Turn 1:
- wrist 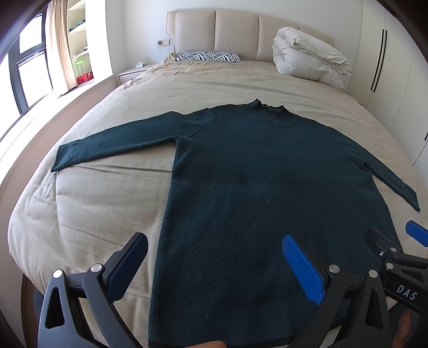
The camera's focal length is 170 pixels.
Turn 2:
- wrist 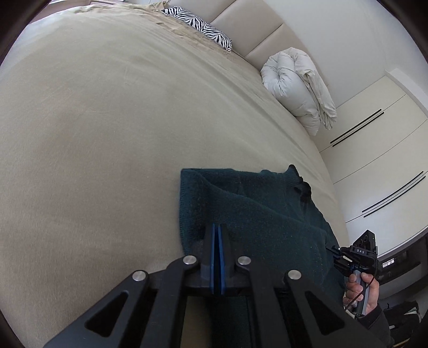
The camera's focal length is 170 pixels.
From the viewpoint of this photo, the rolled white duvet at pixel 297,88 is 835 mm away.
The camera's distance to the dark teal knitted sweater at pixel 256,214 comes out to 165 mm.
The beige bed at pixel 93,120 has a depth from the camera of 90 mm.
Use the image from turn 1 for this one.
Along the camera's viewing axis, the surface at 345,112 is 563 mm out.
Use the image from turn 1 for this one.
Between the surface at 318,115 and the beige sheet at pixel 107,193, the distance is 673 mm.
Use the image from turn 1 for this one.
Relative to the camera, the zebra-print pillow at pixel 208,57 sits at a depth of 1144 mm.
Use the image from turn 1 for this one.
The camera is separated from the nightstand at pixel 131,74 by 1317 mm.
